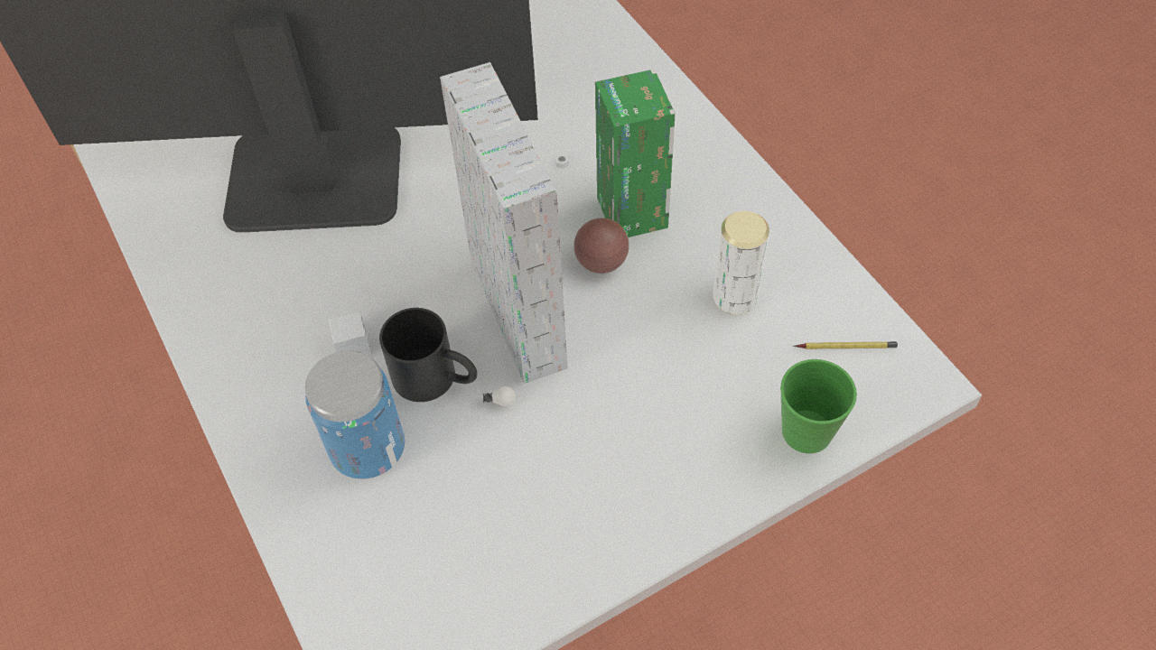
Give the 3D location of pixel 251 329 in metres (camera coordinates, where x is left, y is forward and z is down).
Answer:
(0.388, 1.365, 0.006)

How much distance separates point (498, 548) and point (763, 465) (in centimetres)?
30.0

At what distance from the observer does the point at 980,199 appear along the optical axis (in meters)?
2.40

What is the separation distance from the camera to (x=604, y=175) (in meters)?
1.38

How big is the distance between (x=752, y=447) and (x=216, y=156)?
0.81 meters

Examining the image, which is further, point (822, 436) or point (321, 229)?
point (321, 229)

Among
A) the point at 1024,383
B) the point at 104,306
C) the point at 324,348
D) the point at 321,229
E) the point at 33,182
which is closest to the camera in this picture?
the point at 324,348

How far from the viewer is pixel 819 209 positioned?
240.1cm

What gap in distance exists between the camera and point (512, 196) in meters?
1.07

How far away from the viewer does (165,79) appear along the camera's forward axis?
134.0 cm

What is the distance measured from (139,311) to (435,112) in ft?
3.81

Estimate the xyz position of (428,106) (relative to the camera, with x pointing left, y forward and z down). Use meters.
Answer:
(0.181, 1.396, -0.265)

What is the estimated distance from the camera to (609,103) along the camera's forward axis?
1.28 metres

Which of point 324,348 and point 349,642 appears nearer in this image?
point 349,642

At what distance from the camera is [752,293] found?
4.360 ft

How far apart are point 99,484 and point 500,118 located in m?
1.33

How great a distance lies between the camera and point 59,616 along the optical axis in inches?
76.39
